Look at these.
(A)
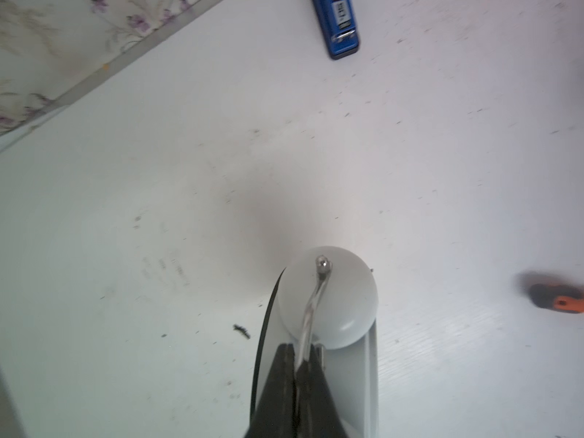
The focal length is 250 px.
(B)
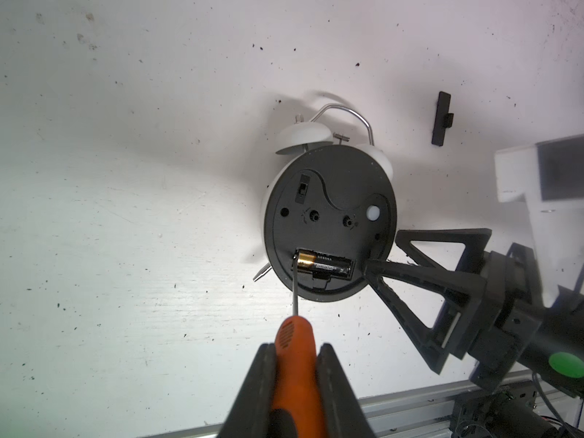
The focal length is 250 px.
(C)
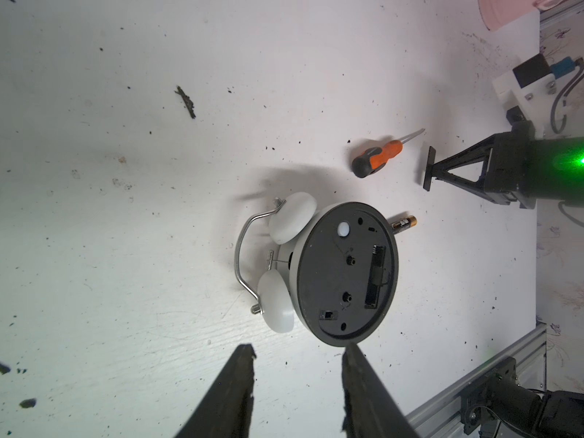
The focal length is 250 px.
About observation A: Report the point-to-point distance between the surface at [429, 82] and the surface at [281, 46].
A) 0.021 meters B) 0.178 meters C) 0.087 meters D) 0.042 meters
B) 0.178 meters
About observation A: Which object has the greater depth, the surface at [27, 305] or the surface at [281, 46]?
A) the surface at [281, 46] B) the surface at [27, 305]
B) the surface at [27, 305]
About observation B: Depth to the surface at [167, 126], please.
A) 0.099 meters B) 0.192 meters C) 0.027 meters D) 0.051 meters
B) 0.192 meters
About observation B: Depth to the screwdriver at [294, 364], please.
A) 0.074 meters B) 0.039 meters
A) 0.074 meters
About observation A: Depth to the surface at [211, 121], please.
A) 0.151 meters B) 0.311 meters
B) 0.311 meters
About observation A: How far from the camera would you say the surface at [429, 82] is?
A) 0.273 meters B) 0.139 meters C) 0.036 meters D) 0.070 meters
A) 0.273 meters
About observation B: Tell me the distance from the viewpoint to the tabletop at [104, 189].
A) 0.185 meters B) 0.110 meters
A) 0.185 meters
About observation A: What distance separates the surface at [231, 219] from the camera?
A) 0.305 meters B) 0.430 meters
A) 0.305 meters
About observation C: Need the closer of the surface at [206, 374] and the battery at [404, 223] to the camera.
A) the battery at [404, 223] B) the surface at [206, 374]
B) the surface at [206, 374]
